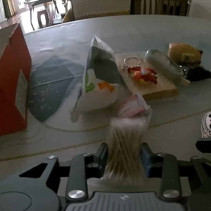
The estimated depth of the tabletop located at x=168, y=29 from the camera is 17.7 in.
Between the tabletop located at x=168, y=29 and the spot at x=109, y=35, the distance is 7.8 in.
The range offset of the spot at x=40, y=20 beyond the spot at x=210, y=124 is 102.0 in.
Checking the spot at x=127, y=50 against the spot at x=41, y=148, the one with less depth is the spot at x=41, y=148.
